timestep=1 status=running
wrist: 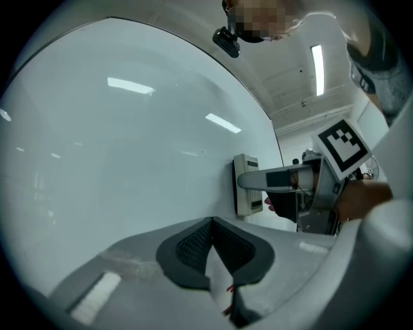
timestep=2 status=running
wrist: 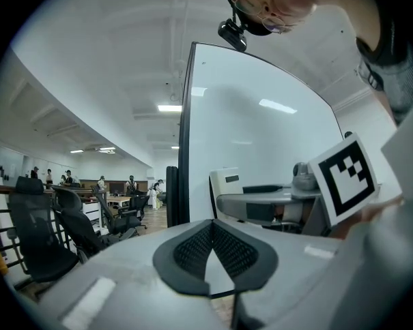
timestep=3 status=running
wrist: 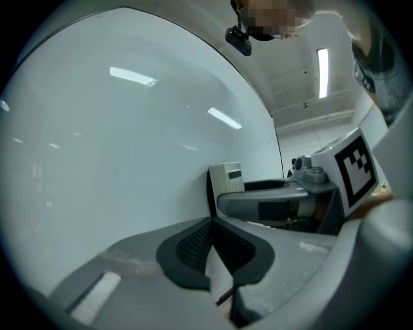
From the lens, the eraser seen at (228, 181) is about 5.0 in away.
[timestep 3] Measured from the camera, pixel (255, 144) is 13.5 in away.
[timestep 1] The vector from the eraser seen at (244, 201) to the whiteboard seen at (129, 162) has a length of 7.5 in.
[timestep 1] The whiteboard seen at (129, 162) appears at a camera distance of 4.0 in.
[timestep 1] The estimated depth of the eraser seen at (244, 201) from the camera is 6.5 in.
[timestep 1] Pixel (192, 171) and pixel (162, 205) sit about 2.7 in from each other.
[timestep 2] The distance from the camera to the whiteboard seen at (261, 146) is 10.5 in.
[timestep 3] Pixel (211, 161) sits 6.9 in from the camera.
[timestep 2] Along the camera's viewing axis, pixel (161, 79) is 80.3 in out.
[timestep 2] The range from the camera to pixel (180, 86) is 91.0 in.
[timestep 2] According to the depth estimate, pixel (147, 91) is 90.5 in from the camera.
